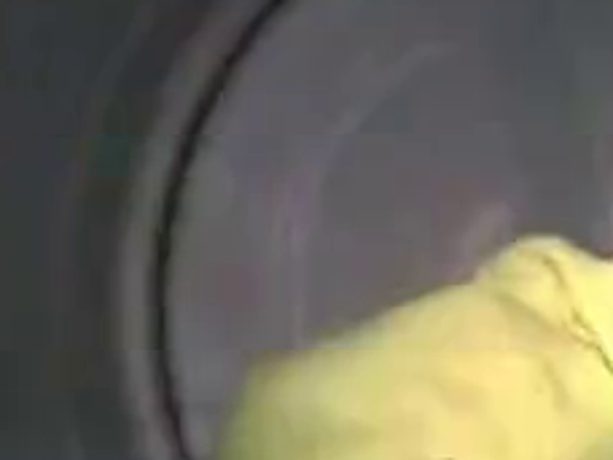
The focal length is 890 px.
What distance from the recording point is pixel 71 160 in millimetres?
557

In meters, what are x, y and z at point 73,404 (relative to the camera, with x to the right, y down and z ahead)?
(-0.135, 0.105, 0.561)

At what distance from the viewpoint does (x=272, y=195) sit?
2.122 ft

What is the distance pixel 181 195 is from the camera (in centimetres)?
64.1

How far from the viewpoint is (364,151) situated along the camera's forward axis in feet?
2.096

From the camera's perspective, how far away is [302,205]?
64.6 centimetres

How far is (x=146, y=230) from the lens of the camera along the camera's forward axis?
63.1cm

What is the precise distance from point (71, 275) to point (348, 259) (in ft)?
0.607

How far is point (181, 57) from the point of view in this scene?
0.605 m

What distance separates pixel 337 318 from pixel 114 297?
15.0 cm

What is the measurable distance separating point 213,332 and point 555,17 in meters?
0.324

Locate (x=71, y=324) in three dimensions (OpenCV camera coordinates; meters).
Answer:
(-0.138, 0.057, 0.568)

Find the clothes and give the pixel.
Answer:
[501,394]

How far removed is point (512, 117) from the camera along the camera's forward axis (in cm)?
61.4

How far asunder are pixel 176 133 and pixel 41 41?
13.8 centimetres
